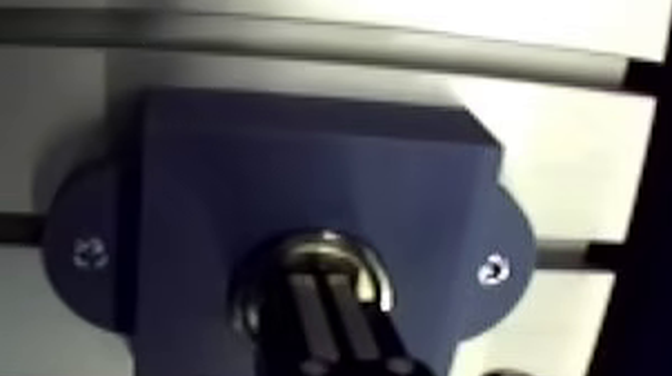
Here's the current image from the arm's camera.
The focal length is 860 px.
### Measure the straight-line distance from point (312,190) to the bearing at pixel (248,288). Report lengths in metres.
0.024

### What's the camera depth reading for the bearing at pixel (248,288) in metres?
0.175

### What depth would a depth sensor at the camera report for the screw at pixel (92,250) in metres?
0.187

### What depth would a depth sensor at the camera report for point (43,212) in metres?
0.192

### Point (312,190) — depth in metres?
0.173

### is the camera less than 0.09 m away from point (14,159)
Yes or no?
no

